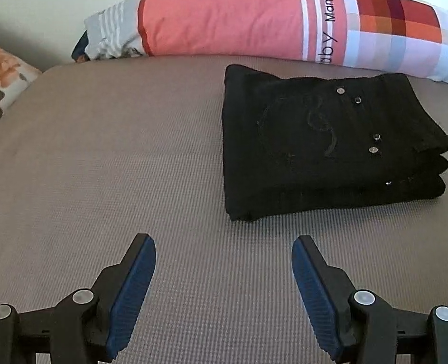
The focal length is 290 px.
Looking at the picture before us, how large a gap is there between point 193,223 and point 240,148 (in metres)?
0.09

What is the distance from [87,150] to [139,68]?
0.708 ft

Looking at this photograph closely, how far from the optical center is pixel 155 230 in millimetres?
268

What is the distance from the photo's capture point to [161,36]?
18.82 inches

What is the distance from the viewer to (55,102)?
433 mm

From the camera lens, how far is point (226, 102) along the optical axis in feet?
1.14

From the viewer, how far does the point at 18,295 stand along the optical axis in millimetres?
216

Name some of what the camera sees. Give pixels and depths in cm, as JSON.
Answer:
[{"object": "black denim pants", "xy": [330, 146], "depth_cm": 29.9}]

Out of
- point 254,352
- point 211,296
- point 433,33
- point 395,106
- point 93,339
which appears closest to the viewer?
point 93,339

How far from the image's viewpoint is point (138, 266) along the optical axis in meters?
0.10

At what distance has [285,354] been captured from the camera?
0.624 ft

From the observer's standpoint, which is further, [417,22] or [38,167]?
[417,22]

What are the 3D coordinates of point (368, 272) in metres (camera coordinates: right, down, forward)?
(0.128, 0.082, 0.229)

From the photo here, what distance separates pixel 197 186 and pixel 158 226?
59 mm

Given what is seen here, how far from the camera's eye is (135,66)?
0.49 metres

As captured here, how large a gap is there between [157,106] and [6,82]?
35.5 cm

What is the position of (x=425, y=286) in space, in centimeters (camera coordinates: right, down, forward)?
(18.6, 10.0, 21.1)

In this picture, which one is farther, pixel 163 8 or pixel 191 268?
pixel 163 8
